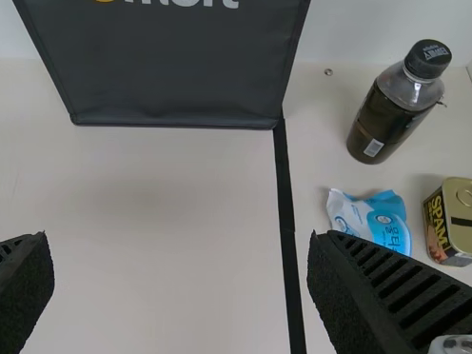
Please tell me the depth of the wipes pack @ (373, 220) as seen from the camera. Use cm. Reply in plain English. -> Measured from the camera, the wipes pack @ (373, 220) is 41.1cm away.
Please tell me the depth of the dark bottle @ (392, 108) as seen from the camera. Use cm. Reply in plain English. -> Measured from the camera, the dark bottle @ (392, 108) is 41.6cm away.
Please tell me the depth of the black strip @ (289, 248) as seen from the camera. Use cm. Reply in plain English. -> Measured from the camera, the black strip @ (289, 248) is 46.1cm away.
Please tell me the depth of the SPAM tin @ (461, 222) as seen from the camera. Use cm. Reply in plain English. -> Measured from the camera, the SPAM tin @ (461, 222) is 42.8cm away.
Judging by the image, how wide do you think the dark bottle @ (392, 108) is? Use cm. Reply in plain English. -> A gripper closing on the dark bottle @ (392, 108) needs an opening of about 7.2cm.
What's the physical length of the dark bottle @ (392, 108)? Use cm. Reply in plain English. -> The overall length of the dark bottle @ (392, 108) works out to 16.6cm.
